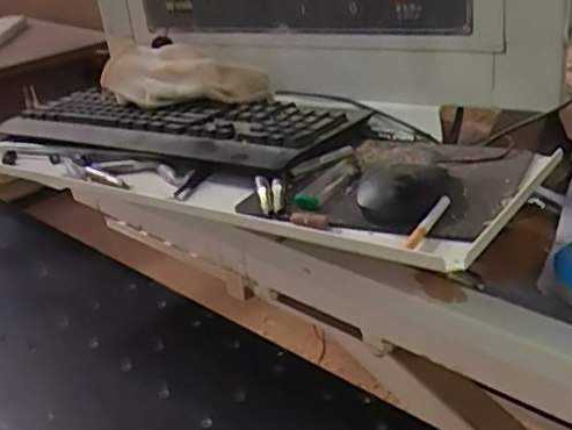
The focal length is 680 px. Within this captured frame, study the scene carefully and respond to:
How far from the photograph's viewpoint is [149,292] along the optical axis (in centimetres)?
93.5

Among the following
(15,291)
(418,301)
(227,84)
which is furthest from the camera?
(15,291)

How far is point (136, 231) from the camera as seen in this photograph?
7.085 feet

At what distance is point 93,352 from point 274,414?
0.258 meters

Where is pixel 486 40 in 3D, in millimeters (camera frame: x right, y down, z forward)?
(183, -159, 612)

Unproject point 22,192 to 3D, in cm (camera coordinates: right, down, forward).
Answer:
(-106.4, -9.2, 276.9)

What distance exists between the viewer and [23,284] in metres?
1.053

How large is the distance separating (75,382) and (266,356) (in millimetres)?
214

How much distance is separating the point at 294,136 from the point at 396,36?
0.140 meters

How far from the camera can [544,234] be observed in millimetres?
680

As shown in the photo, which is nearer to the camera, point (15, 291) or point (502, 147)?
point (502, 147)

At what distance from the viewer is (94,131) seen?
809 mm

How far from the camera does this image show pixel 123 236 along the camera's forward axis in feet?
7.584

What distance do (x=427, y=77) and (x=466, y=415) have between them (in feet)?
2.034

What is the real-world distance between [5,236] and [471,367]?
34.17 inches

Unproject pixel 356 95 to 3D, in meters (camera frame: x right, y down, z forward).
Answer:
(0.077, -0.130, 0.736)

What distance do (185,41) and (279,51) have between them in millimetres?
163

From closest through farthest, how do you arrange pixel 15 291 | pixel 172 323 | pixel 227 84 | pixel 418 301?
pixel 418 301
pixel 227 84
pixel 172 323
pixel 15 291

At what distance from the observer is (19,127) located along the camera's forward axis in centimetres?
88.8

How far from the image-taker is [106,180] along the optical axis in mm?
722

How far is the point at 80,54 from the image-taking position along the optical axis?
117.0cm

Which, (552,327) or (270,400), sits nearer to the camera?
(552,327)

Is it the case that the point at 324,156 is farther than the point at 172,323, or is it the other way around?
the point at 172,323
